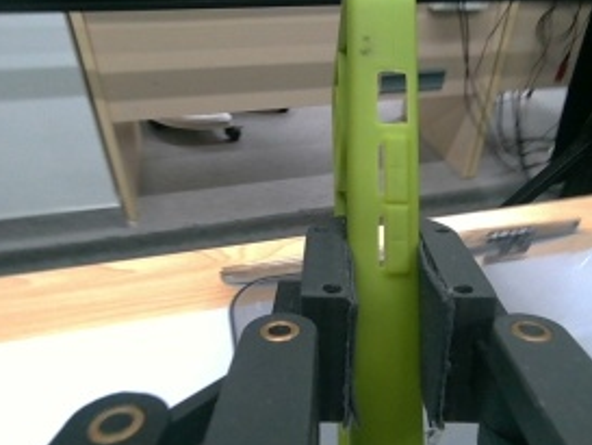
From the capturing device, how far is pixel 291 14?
1.23 meters

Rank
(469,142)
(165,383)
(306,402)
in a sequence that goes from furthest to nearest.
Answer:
(469,142) > (165,383) > (306,402)

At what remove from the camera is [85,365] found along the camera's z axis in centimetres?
31.9

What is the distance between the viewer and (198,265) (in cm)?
42.5

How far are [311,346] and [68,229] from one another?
155.4cm

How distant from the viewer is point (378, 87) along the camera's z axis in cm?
9.8

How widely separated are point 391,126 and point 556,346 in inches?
2.06

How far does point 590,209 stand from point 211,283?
0.40m

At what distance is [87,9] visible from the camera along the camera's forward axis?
34.01 inches

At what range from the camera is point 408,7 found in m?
0.10

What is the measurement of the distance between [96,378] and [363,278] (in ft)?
0.90

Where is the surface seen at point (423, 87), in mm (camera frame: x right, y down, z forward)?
(394, -413, 1424)

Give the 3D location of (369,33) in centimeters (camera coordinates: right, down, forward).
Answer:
(1.6, -4.0, 10.0)

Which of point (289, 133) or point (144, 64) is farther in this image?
point (289, 133)

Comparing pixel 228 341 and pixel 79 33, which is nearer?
pixel 228 341

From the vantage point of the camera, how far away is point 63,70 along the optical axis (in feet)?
3.91

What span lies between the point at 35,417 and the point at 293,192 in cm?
137.5

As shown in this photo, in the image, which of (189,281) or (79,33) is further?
(79,33)

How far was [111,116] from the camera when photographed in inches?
51.83

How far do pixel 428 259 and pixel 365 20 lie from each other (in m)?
0.05

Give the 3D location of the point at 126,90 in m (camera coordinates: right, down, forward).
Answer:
(-0.445, -0.350, 1.284)

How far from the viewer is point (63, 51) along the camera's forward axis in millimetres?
1165

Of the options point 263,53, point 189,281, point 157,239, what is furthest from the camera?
point 157,239
